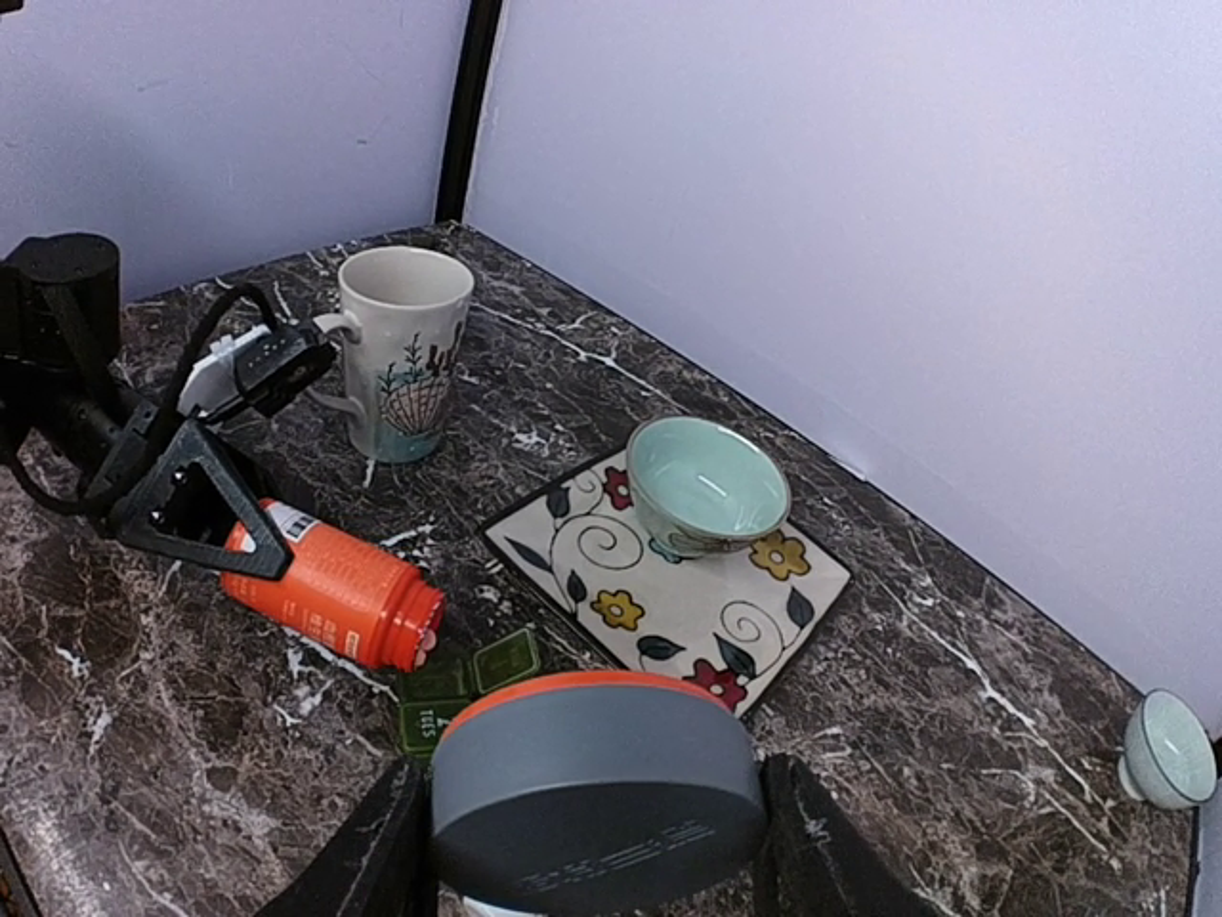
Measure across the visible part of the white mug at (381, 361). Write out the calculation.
Real size ≈ 15.4 cm
Edge pixels: (361, 451), (407, 246)
Apparent size = sqrt((407 - 361)^2 + (451 - 246)^2) = 210 px
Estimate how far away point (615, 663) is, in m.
0.375
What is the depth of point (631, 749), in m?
0.077
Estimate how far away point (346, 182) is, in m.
0.737
